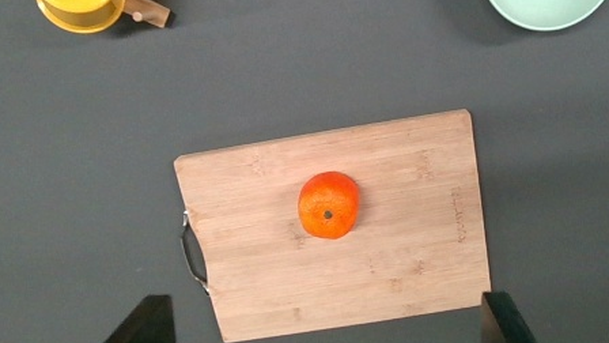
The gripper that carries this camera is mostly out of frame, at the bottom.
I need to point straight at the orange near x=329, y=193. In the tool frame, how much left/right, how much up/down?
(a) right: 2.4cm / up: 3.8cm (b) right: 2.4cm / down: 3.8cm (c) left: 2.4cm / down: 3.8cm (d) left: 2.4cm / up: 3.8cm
(c) left: 2.4cm / down: 3.8cm
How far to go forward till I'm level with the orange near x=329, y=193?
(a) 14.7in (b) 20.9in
(a) 14.7in
